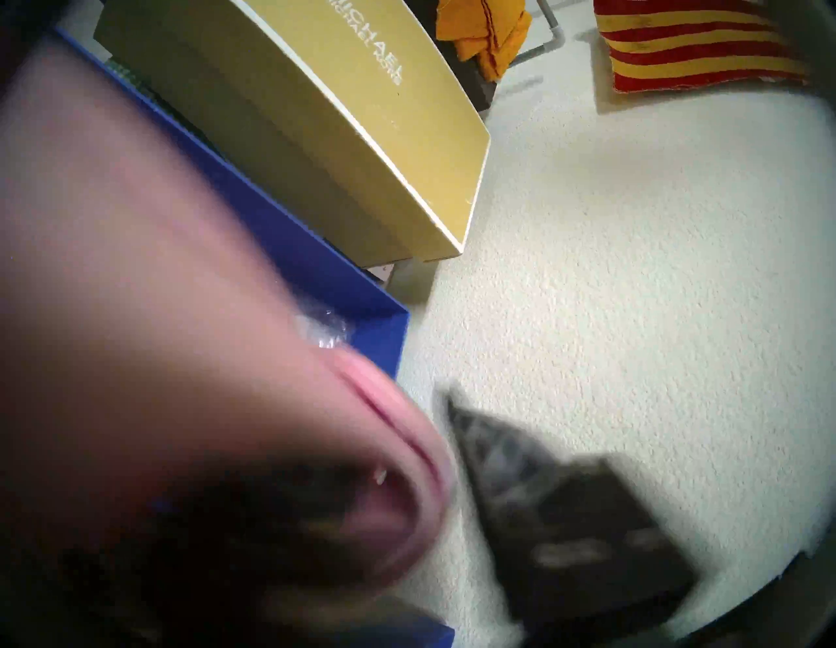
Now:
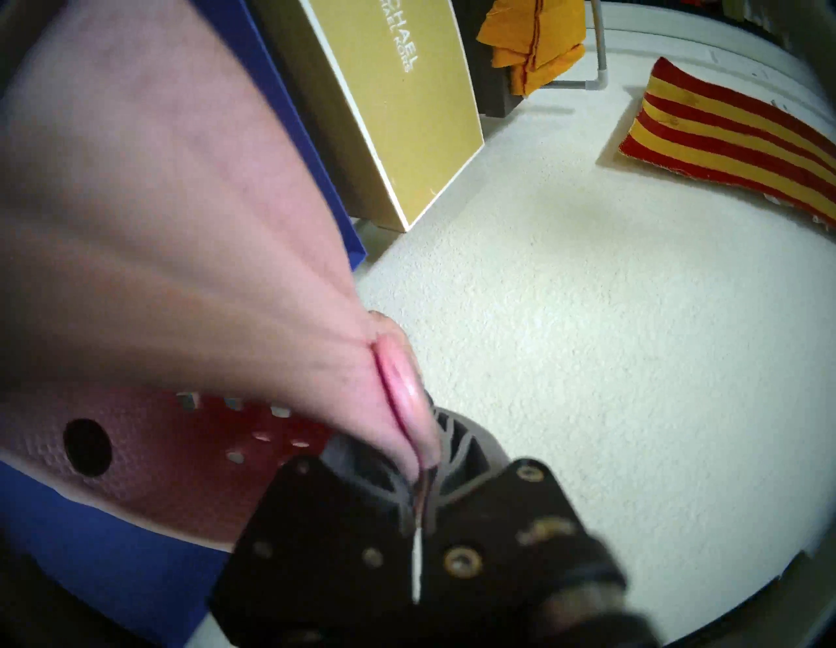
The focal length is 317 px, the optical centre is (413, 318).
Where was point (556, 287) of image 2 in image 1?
[639, 244]
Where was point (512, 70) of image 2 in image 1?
[479, 57]
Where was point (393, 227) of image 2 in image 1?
[443, 254]
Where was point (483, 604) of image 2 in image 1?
on the gripper
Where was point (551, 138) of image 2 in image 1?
[538, 110]
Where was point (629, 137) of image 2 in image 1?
[616, 76]
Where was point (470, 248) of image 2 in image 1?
[521, 244]
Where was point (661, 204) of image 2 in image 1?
[684, 123]
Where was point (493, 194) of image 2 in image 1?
[514, 183]
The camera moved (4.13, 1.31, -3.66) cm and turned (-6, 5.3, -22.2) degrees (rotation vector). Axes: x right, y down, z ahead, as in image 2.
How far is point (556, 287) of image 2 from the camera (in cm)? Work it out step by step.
Match in image 1: (639, 244)
Lens distortion: too large to triangulate
Depth ≈ 28.2 cm
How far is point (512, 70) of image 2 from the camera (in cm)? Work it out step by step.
Match in image 1: (479, 57)
Lens distortion: too large to triangulate
Depth ≈ 34.5 cm
